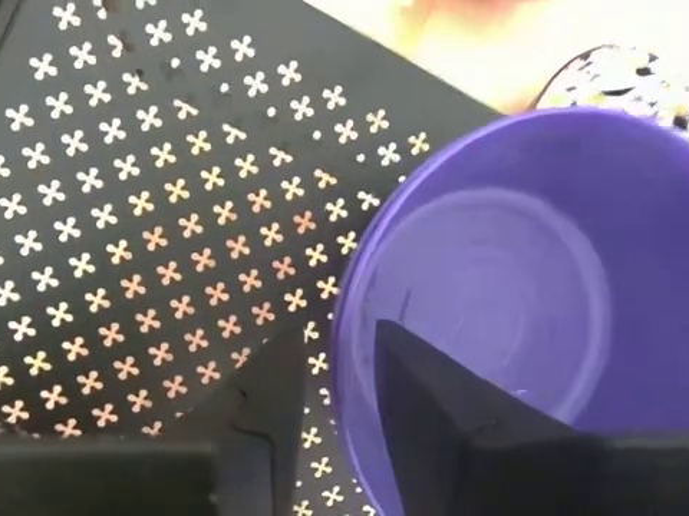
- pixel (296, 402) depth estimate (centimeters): 7.4
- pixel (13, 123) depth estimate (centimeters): 12.2
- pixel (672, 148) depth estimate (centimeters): 11.9
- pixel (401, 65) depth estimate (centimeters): 15.3
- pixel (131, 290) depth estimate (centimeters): 13.4
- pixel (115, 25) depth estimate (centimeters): 12.8
